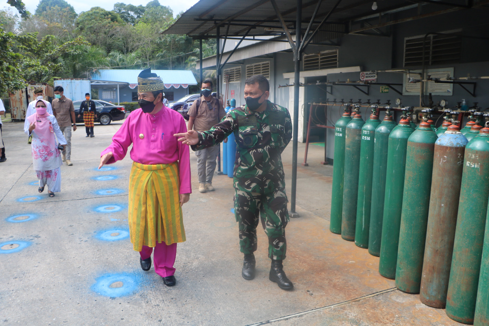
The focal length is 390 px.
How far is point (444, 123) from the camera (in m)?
3.18
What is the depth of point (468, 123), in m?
3.04
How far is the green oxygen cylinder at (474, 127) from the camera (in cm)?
284.0
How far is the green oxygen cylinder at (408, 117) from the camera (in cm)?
335.1
